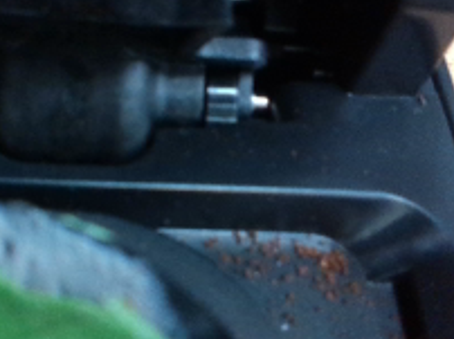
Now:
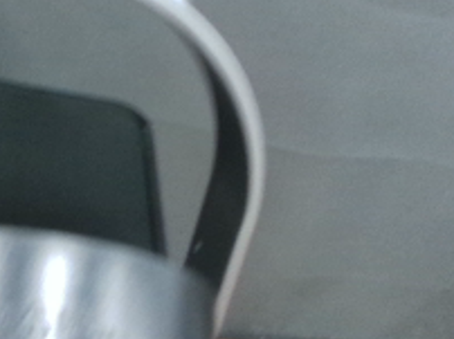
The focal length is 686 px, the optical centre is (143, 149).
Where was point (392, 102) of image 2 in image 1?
out of view
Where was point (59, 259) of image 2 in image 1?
moved
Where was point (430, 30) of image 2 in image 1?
out of view
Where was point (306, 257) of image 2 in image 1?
out of view
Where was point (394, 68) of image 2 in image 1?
out of view
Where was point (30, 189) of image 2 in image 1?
out of view
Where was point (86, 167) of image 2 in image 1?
out of view
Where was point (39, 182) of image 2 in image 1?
out of view
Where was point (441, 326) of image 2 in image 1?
out of view
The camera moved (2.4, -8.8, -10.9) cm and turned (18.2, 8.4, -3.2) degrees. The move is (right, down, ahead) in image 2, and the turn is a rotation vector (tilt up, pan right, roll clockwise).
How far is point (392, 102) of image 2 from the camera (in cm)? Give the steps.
In image 1: out of view, so can't triangulate
Depth ≈ 54.9 cm
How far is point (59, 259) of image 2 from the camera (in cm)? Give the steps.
In image 1: it moved, so can't triangulate
Depth ≈ 13.9 cm
